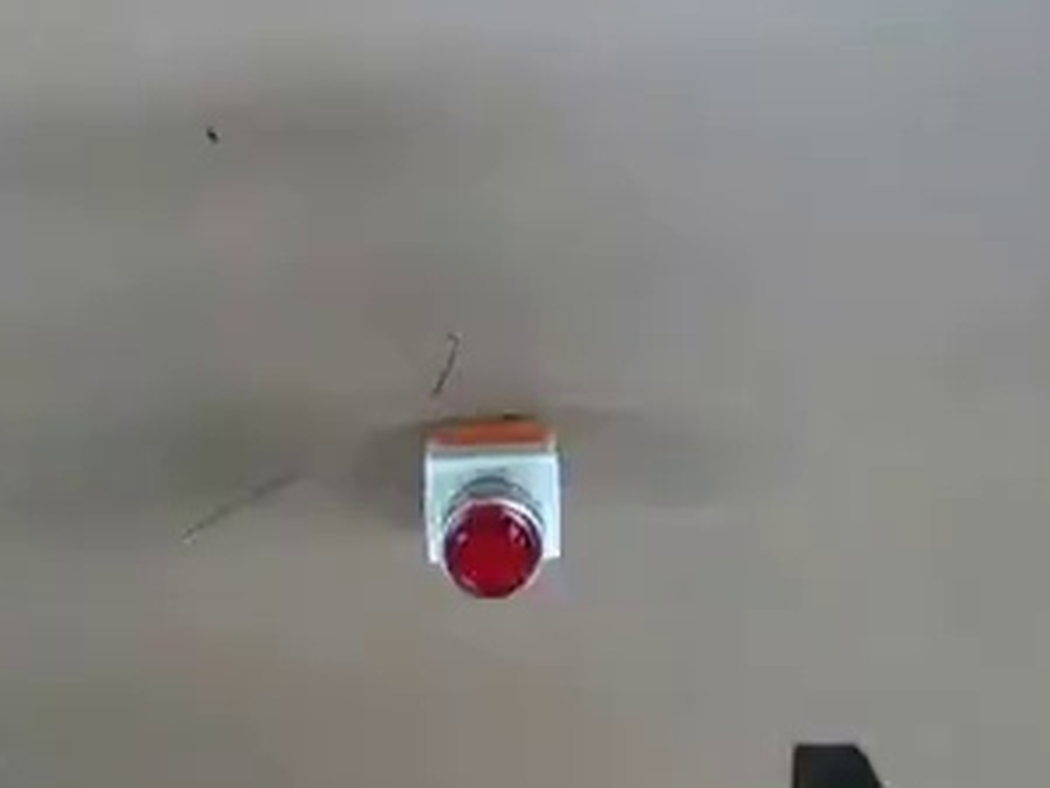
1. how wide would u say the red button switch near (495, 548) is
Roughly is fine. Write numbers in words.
one inch
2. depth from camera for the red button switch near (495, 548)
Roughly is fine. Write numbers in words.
thirteen inches
